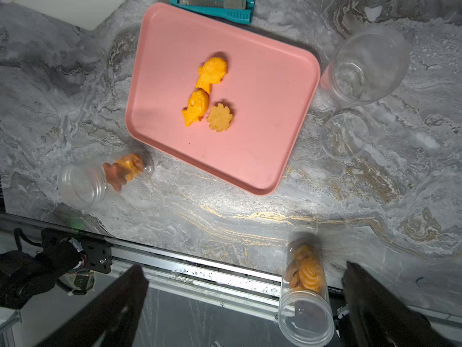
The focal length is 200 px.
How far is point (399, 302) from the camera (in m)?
0.07
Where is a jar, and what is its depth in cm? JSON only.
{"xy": [86, 178], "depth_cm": 29.0}
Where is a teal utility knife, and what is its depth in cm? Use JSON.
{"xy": [232, 8], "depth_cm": 30.4}
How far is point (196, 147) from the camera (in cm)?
36.9
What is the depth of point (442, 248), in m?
0.30
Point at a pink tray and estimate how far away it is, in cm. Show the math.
Pixel: (266, 87)
Edges: (134, 65), (299, 129)
Span in the image = √((299 − 134)² + (129 − 65)²) = 177 px
True span ≈ 31.0 cm
Distance = focal length × true span ÷ span in the image = 200 × 31.0 ÷ 177 = 35.0 cm
